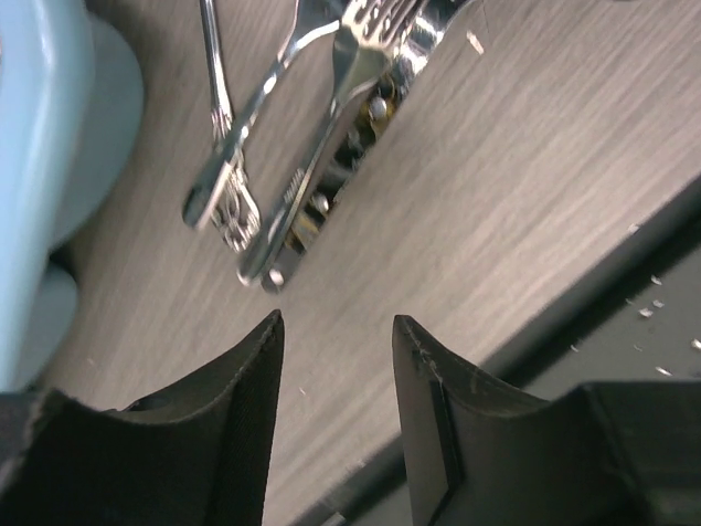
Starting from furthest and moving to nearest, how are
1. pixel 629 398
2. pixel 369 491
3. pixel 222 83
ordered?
pixel 369 491, pixel 222 83, pixel 629 398

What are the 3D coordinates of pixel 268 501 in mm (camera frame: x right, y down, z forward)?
(-57, 166, 300)

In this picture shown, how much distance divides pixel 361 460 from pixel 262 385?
0.617ft

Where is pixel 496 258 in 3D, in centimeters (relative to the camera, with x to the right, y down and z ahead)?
(6.4, -0.2, 19.1)

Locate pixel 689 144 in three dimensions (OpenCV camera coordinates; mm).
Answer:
(124, -43, 156)

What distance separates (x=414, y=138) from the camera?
0.177 meters

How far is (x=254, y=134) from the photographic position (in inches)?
7.52

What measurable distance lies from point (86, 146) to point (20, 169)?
5.7 centimetres

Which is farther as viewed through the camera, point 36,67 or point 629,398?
point 36,67

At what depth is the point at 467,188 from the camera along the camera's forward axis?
7.11 inches

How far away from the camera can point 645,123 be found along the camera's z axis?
156 mm

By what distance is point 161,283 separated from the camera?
0.239 metres

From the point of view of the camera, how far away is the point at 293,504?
296mm

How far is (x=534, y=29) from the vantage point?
0.498ft

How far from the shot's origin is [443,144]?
0.575 feet

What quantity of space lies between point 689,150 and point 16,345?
25.2 cm

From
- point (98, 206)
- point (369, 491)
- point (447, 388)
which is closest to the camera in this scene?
point (447, 388)

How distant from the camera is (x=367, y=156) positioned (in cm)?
18.4

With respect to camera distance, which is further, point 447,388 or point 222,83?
point 222,83

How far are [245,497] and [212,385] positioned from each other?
0.023 meters

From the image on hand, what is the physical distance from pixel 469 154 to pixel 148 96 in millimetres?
144

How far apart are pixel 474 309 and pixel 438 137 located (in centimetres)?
8.1
